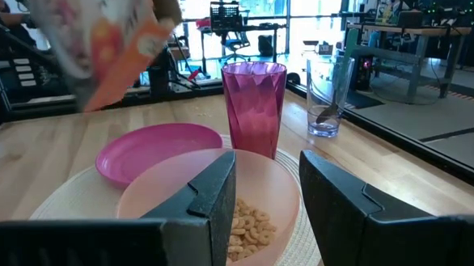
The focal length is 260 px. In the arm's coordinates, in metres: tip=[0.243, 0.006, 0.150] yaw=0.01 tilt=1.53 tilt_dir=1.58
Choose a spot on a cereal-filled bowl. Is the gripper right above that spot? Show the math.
Cereal-filled bowl: at (269, 198)
Spot straight below the gripper: below the image
Error right in the image ≈ 0.015 m
Error up in the image ≈ 0.143 m
Image right, in the arm's axes = (cos(yaw), sin(yaw)) = (cos(0.01), sin(0.01)) = (1.000, 0.010)
Image up, in the arm's axes = (-sin(yaw), cos(yaw)) = (-0.010, 1.000)
Move = error right * image right + error up * image up = 0.015 * (1.000, 0.010) + 0.143 * (-0.010, 1.000) = (0.014, 0.143) m
Target = tip + move = (0.243, 0.006) + (0.014, 0.143) = (0.257, 0.149) m
Length of the move = sqrt(0.014^2 + 0.143^2) = 0.144 m
Lined up (within 0.02 m)? 0.144 >= 0.02, so no
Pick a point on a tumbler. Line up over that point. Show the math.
Tumbler: at (253, 107)
Spot straight below the gripper: below the image
Error right in the image ≈ -0.003 m
Error up in the image ≈ 0.228 m
Image right, in the arm's axes = (cos(yaw), sin(yaw)) = (cos(0.01), sin(0.01)) = (1.000, 0.010)
Image up, in the arm's axes = (-sin(yaw), cos(yaw)) = (-0.010, 1.000)
Move = error right * image right + error up * image up = -0.003 * (1.000, 0.010) + 0.228 * (-0.010, 1.000) = (-0.005, 0.228) m
Target = tip + move = (0.243, 0.006) + (-0.005, 0.228) = (0.238, 0.234) m
Length of the move = sqrt((-0.005)^2 + 0.228^2) = 0.228 m
Lined up before the move (within 0.02 m)? 0.228 >= 0.02, so no
